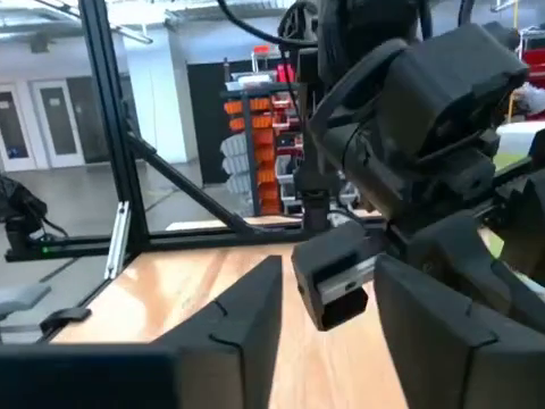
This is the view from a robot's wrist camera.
Next: pixel (x=64, y=48) or pixel (x=404, y=207), which is closer to the camera?
Answer:
Pixel (x=404, y=207)
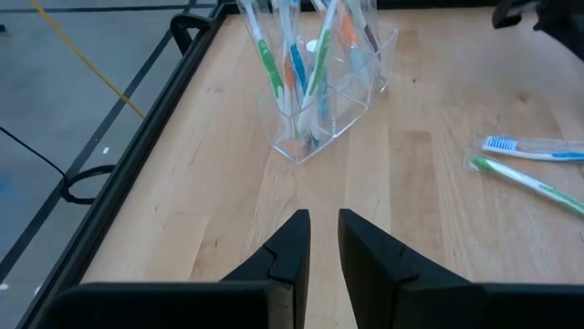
Next: pixel (x=24, y=230) or pixel (x=17, y=46), which is closer to the camera?
Answer:
Pixel (x=24, y=230)
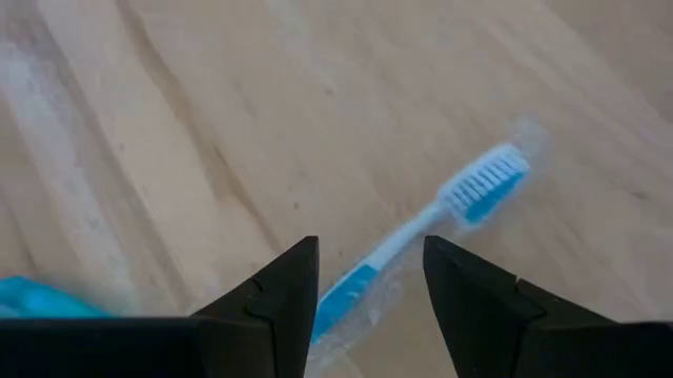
Next: pixel (x=158, y=17) or pixel (x=420, y=96), which is closer to the camera?
Answer:
Pixel (x=420, y=96)
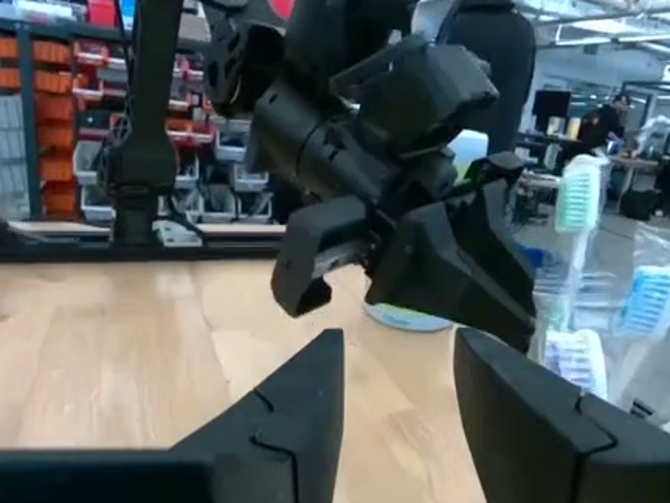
Next: pixel (x=121, y=151) or pixel (x=438, y=393), which is closer to the camera?
Answer:
Pixel (x=438, y=393)
